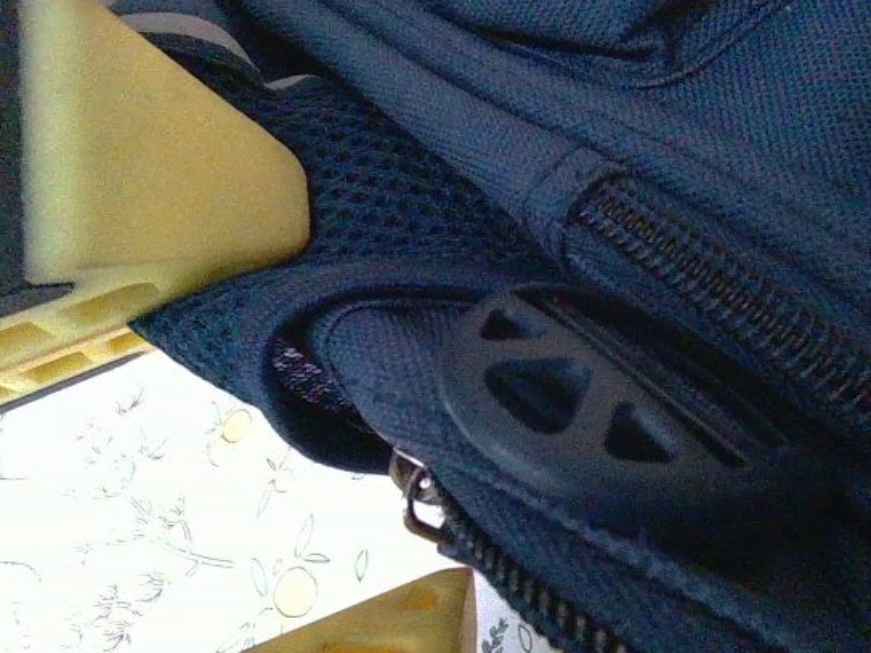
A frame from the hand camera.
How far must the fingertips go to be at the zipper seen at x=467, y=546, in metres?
About 0.039 m straight-line.
